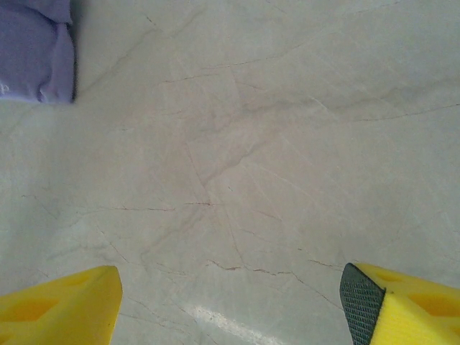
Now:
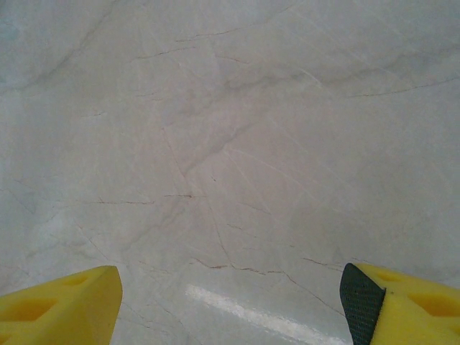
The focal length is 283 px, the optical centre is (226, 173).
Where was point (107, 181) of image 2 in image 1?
[131, 189]
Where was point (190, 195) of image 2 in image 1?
[208, 203]
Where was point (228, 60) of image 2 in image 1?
[246, 86]
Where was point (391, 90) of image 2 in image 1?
[386, 116]
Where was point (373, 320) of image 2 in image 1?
on the gripper
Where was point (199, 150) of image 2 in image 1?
[218, 163]
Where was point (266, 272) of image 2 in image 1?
[276, 273]
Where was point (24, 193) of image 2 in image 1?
[49, 200]
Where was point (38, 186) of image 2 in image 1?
[63, 193]
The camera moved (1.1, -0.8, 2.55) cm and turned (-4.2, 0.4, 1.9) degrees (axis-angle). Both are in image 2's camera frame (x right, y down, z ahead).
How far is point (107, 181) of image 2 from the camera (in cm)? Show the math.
Same point in image 1: (131, 189)
Lens distortion: small
With the camera's turn undone = (131, 189) rotated by (4.2, -0.4, -1.9) degrees = (129, 171)
Shift in x = 129 - 107 = 22 px
Pixels from centre = 129 - 226 = -97 px
Depth = (focal length * move right - pixels from centre * move ahead) / shift = (283 * 1.1 - (-97) * 2.55) / 22 = (311.3 - (-247.35)) / 22 = 558.65 / 22 = 25.4 cm
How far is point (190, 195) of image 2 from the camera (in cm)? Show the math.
Same point in image 1: (208, 203)
Lens distortion: small
With the camera's turn undone = (208, 203) rotated by (4.2, -0.4, -1.9) degrees = (207, 183)
Shift in x = 207 - 190 = 17 px
Pixels from centre = 207 - 226 = -19 px
Depth = (focal length * move right - pixels from centre * move ahead) / shift = (283 * 1.1 - (-19) * 2.55) / 17 = (311.3 - (-48.45)) / 17 = 359.75 / 17 = 21.2 cm
